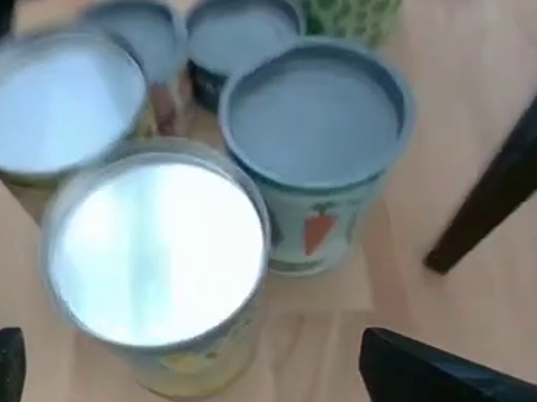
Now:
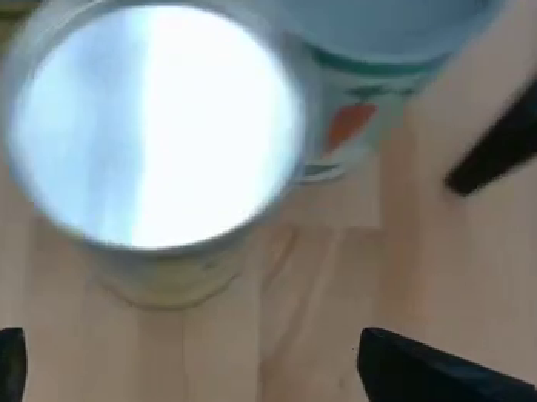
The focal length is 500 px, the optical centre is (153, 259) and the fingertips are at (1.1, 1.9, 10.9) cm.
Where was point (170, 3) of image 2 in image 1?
[163, 163]
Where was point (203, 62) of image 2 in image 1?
[191, 201]
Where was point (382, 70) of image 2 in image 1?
[332, 190]
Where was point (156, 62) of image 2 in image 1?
[156, 205]
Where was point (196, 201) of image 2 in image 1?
[197, 302]
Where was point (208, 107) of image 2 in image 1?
[198, 232]
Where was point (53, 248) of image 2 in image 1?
[94, 361]
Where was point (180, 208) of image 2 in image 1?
[186, 310]
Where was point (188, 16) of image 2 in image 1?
[177, 170]
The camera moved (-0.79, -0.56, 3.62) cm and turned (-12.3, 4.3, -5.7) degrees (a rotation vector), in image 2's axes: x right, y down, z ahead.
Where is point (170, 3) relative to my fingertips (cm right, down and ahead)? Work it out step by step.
Match in image 1: (163, 163)
Lens distortion: small
Corrected for the turn = (163, 163) rotated by (12.3, -4.3, 5.7) degrees = (141, 45)
Parallax in y = 45 - 3 = 42 px
Pixels from centre = 45 - 259 = -214 px
Depth = (focal length × move down - pixels from centre × move ahead) / parallax = (500 × (-0.56) - (-214) × 3.62) / 42 = (-280 - (-774.68)) / 42 = 494.68 / 42 = 11.8 cm
Right of the camera = (x - centre x) × depth / focal length = (170 - 153) × 11.8 / 500 = 0.4 cm
Down from the camera = (y - centre y) × depth / focal length = (3 - 259) × 11.8 / 500 = -6.0 cm
From the fingertips = (right, down, depth) - fingertips = (0.4, -6.0, 11.8) - (1.1, 1.9, 10.9) = (-0.7, -7.9, 0.9) cm
Is that point where the fingertips would close? no
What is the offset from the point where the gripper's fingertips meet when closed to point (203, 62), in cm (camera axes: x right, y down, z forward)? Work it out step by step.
Match in image 1: (191, 201)
Lens distortion: small
Corrected for the turn = (191, 201) rotated by (12.3, -4.3, 5.7) degrees = (166, 91)
Parallax in x = 166 - 203 = -37 px
Pixels from centre = 166 - 153 = 13 px
Depth = (focal length × move right - pixels from centre × move ahead) / parallax = (500 × (-0.79) - 13 × 3.62) / (-37) = (-395 - 47.06) / (-37) = -442.06 / (-37) = 11.9 cm
Right of the camera = (x - centre x) × depth / focal length = (203 - 153) × 11.9 / 500 = 1.2 cm
Down from the camera = (y - centre y) × depth / focal length = (62 - 259) × 11.9 / 500 = -4.7 cm
From the fingertips = (right, down, depth) - fingertips = (1.2, -4.7, 11.9) - (1.1, 1.9, 10.9) = (0.1, -6.6, 1.0) cm
Is that point where the fingertips would close? no
